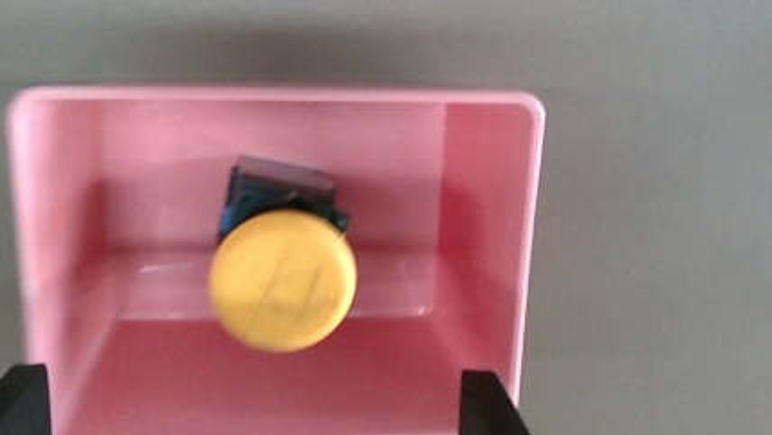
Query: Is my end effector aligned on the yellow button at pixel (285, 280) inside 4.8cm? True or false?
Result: true
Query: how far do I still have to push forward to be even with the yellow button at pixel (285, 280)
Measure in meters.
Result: The yellow button at pixel (285, 280): 0.021m.
